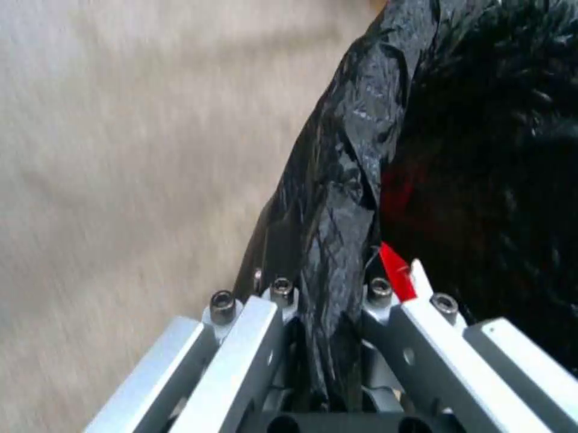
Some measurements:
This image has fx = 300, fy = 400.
* **the spot at pixel (512, 24) depth from viewpoint (meters):** 0.154
* **the spot at pixel (395, 73) depth from viewpoint (meters):** 0.129
* **the spot at pixel (389, 121) depth from viewpoint (meters):** 0.123
* **the spot at pixel (50, 353) depth from viewpoint (meters):** 0.247
* **the spot at pixel (559, 302) depth from viewpoint (meters):** 0.193
* **the spot at pixel (290, 192) depth from viewpoint (meters):** 0.130
